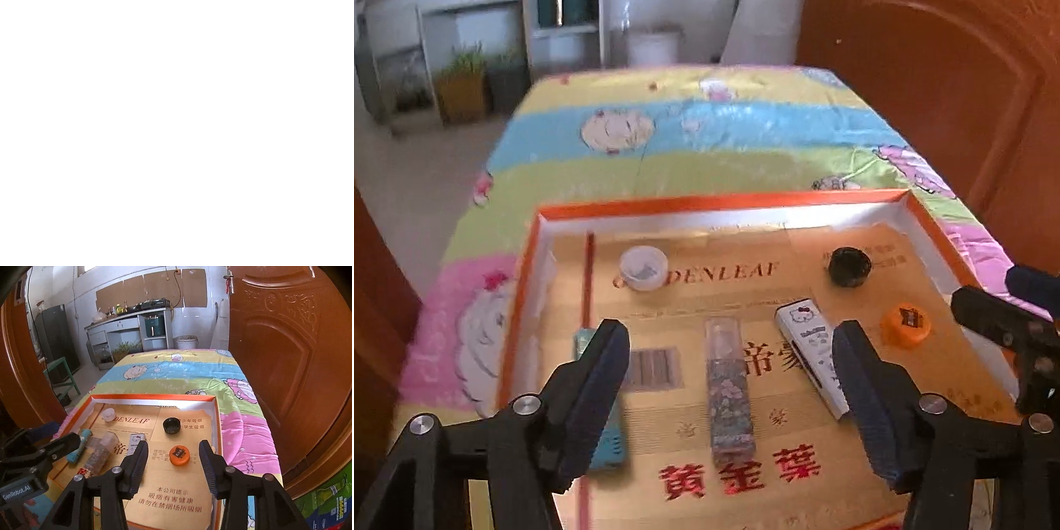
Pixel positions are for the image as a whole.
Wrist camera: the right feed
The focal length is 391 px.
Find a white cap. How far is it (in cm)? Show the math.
Position in the image: (644, 268)
Edge pixels: (619, 268), (669, 268)
Span in the image = 669 - 619 = 50 px
Actual span ≈ 3.3 cm
Distance from the camera = focal length · actual span / span in the image = 391 · 3.3 / 50 = 25.8 cm
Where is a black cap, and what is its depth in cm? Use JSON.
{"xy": [850, 266], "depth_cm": 26.5}
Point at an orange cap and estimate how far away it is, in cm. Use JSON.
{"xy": [906, 326], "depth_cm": 22.6}
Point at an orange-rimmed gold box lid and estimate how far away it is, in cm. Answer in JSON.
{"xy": [714, 203], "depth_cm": 28.1}
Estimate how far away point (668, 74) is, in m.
0.554
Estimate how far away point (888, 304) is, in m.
0.253
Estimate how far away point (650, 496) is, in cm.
14.5
